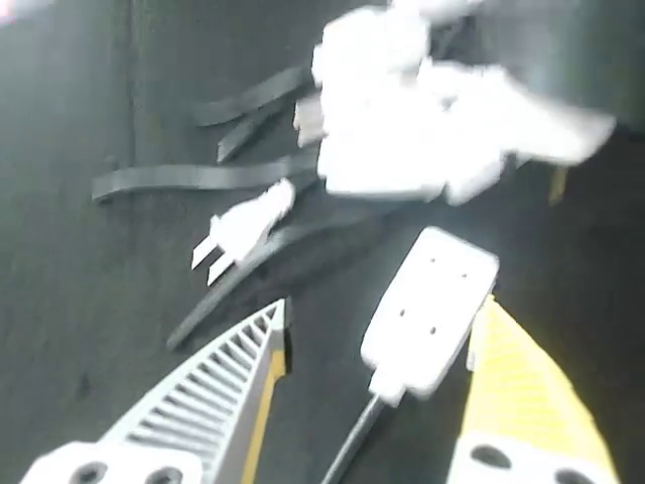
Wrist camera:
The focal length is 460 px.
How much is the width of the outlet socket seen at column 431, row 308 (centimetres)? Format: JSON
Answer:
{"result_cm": 3.2}
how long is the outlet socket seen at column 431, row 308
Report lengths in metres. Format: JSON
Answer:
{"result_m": 0.065}
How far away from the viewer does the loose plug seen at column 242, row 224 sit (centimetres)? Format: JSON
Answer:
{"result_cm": 20.6}
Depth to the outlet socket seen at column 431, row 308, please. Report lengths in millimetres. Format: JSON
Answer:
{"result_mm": 162}
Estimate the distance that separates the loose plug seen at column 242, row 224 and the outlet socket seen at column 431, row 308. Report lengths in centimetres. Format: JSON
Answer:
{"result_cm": 9.1}
